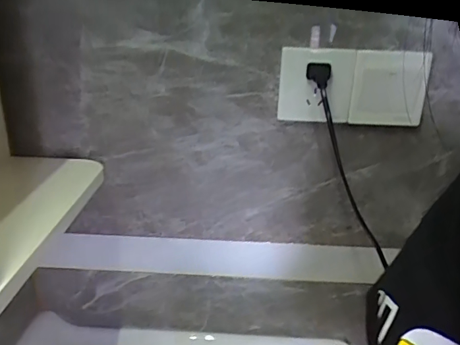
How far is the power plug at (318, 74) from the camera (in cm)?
49.1
